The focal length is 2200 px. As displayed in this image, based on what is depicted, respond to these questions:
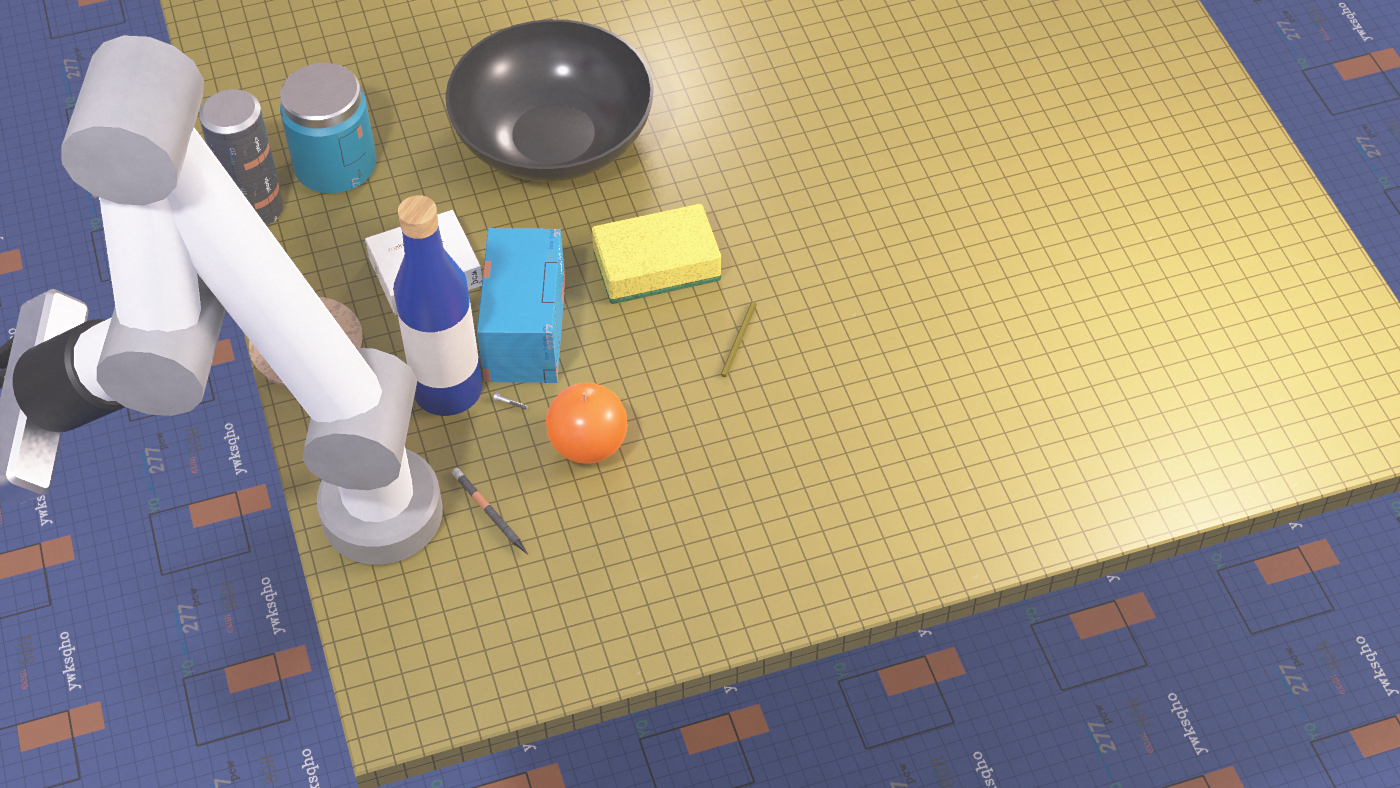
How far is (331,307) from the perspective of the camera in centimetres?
194.8

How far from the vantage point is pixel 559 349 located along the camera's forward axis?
6.288 ft

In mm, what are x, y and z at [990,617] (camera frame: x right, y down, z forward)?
(356, 274, 2695)

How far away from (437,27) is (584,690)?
2.487ft

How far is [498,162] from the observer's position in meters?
1.979

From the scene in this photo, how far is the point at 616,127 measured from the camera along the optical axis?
2.066 m

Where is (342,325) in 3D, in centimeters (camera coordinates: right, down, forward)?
(-31.4, -6.0, 193.6)

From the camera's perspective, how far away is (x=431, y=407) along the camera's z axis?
6.149ft

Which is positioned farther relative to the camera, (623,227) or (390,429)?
(623,227)

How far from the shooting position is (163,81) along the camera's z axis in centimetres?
143.6

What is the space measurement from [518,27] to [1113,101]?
22.39 inches

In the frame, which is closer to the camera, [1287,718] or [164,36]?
[1287,718]

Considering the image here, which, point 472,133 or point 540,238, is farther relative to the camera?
point 472,133

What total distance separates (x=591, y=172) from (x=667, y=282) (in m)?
0.137

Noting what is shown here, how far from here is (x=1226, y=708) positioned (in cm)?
261.7

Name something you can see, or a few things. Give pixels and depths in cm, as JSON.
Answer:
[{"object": "jar", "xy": [327, 128], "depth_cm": 196.5}, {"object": "bowl", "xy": [550, 99], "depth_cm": 209.6}]

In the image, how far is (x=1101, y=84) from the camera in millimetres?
2107

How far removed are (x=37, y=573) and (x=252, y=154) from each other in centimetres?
102.1
